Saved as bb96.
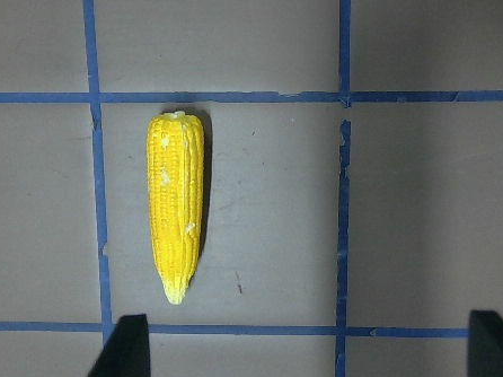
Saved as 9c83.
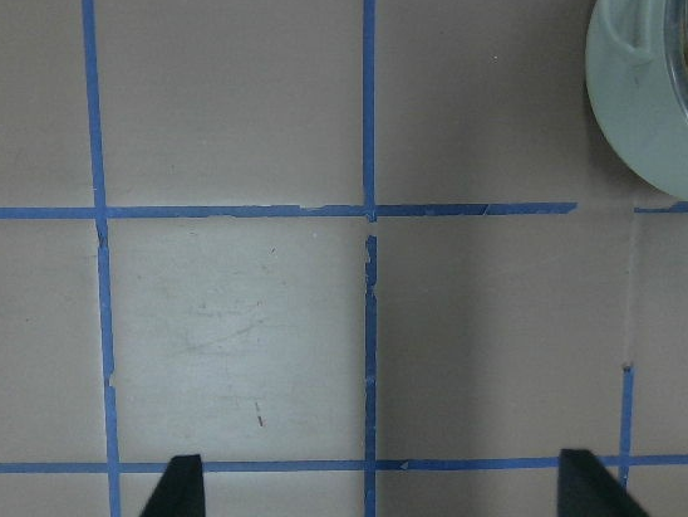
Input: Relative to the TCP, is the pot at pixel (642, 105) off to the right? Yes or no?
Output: Yes.
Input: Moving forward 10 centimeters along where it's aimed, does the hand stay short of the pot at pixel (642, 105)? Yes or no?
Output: Yes.
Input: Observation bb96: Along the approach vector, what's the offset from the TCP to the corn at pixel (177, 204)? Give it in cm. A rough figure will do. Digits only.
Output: 31
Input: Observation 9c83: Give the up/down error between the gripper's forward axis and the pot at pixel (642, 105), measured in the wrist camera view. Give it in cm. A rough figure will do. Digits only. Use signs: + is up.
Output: 14
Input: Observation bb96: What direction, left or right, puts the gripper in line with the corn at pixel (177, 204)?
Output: left
